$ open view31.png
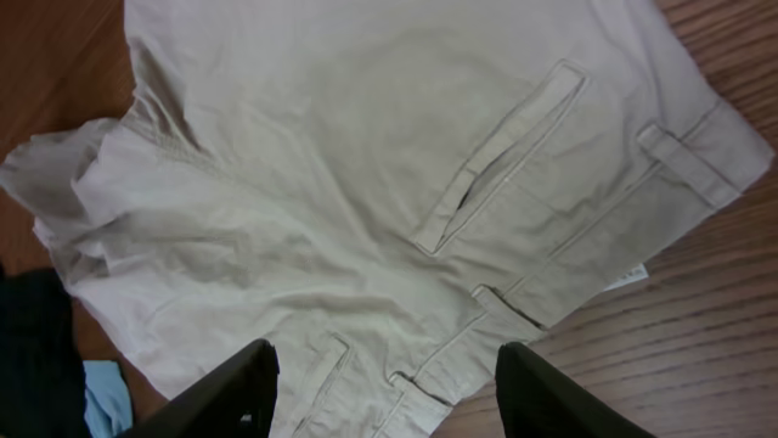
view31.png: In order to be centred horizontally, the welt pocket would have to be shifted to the left.
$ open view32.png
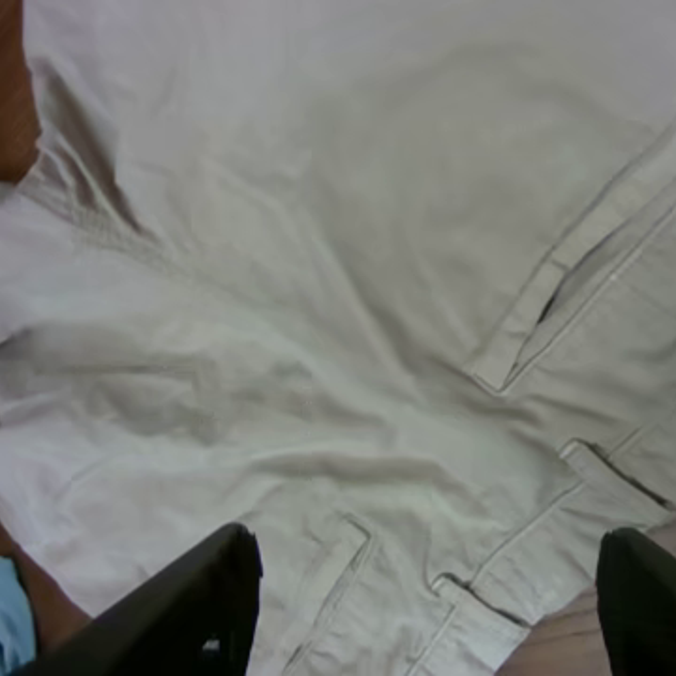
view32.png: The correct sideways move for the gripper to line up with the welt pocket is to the right.
